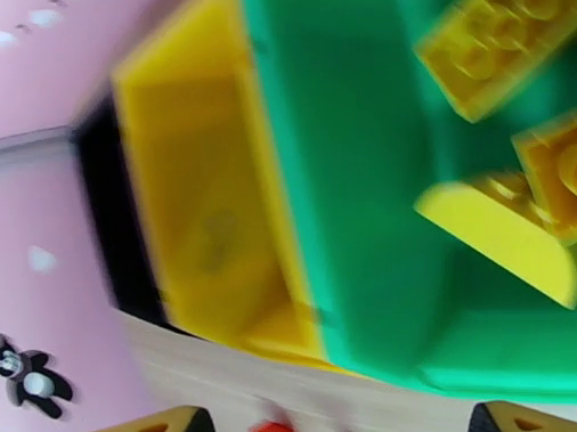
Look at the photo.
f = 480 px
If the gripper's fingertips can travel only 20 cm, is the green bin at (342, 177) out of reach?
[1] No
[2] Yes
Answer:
[1]
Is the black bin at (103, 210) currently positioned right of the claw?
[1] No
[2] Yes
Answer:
[1]
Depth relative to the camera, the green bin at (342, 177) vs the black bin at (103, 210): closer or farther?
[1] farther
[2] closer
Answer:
[2]
